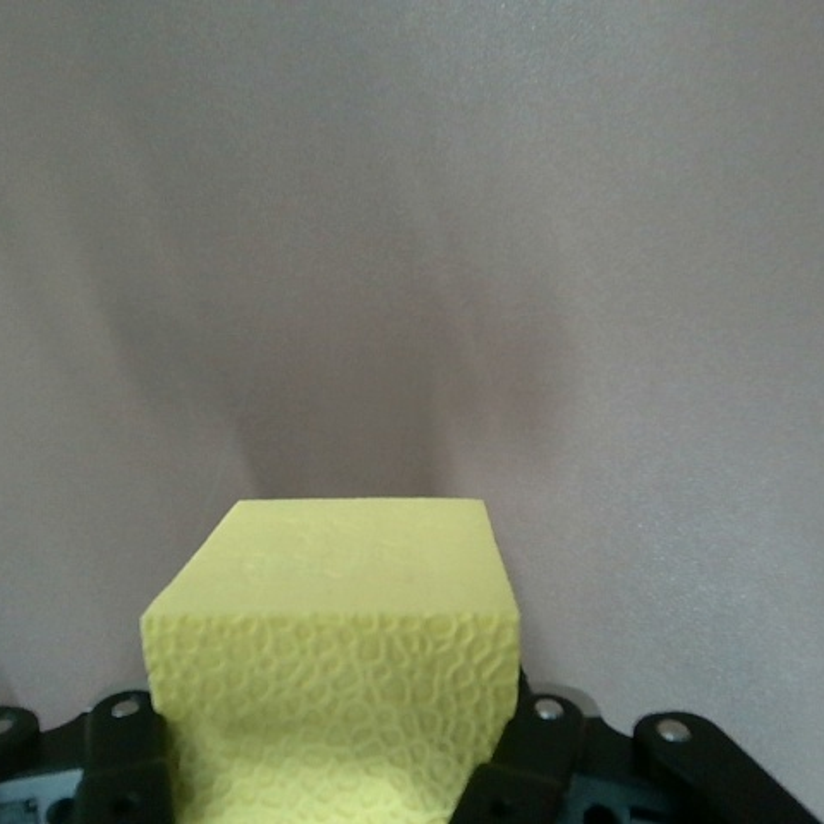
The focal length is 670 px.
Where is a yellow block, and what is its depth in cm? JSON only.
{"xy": [332, 656], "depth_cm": 10.5}
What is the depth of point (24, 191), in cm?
22.5
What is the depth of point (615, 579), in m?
0.212
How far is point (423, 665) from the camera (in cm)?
10.5
